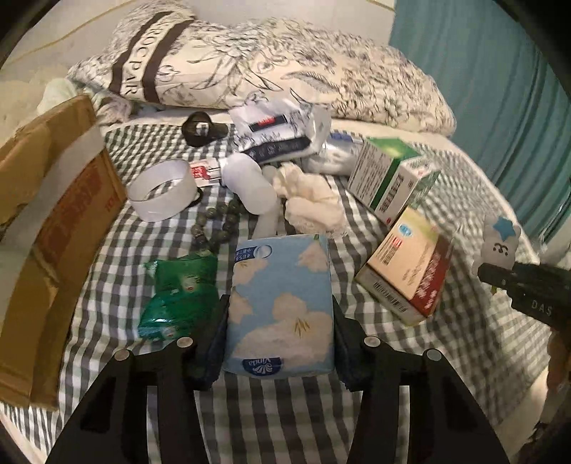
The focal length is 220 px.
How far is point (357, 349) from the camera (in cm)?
7.3
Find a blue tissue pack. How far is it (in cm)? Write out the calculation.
Position in the image: (280, 303)
Endpoints: (229, 307), (332, 306)
Span in pixels = √((332 − 229)² + (307 − 306)²) = 103 px
True span ≈ 4.6 cm
Distance = focal length × true span / span in pixels = 220 × 4.6 / 103 = 9.8 cm
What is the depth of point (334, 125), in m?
0.419
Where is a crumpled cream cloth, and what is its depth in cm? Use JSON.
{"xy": [311, 200], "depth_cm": 20.2}
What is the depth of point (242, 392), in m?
0.123
